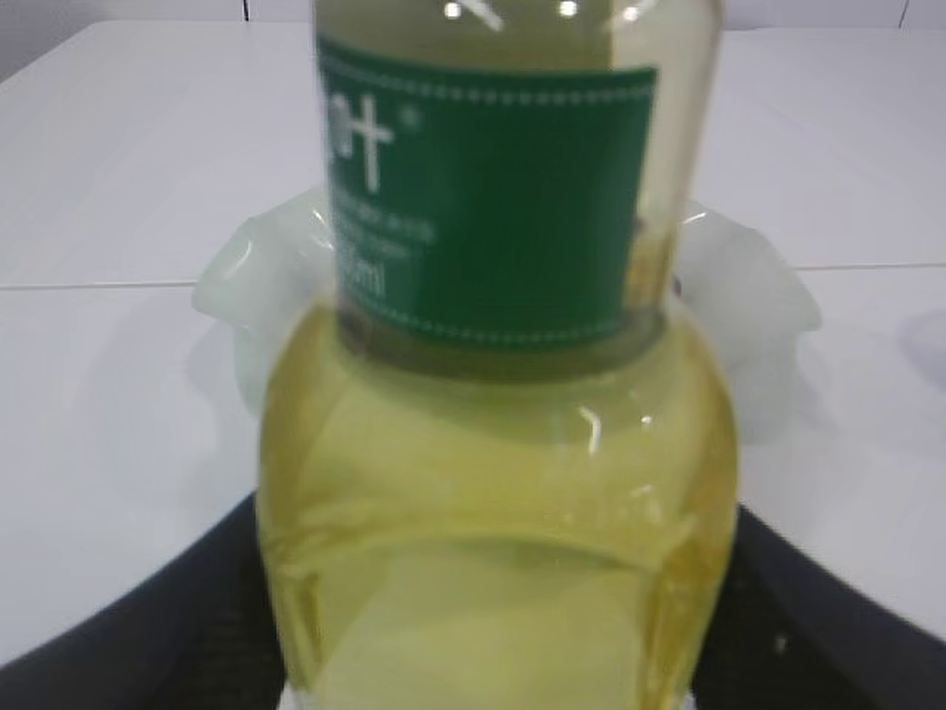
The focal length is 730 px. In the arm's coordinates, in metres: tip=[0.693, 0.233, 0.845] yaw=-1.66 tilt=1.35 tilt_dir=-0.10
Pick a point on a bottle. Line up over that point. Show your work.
Bottle: at (556, 454)
Spot straight below the gripper: below the picture
Gap right in the picture ≈ 0.028 m
Gap up in the picture ≈ 0.093 m
Picture right, in the arm's axes = (cos(yaw), sin(yaw)) = (cos(-1.66), sin(-1.66)) = (-0.089, -0.996)
Picture up, in the arm's axes = (-sin(yaw), cos(yaw)) = (0.996, -0.089)
Move = gap right × picture right + gap up × picture up = 0.028 × (-0.089, -0.996) + 0.093 × (0.996, -0.089) = (0.090, -0.036) m
New position = tip + move = (0.693, 0.233) + (0.090, -0.036) = (0.783, 0.197) m
Distance to move = √(0.090² + (-0.036)²) = 0.097 m
Already lined up (within 0.02 m)? 0.097 ≥ 0.02, so no
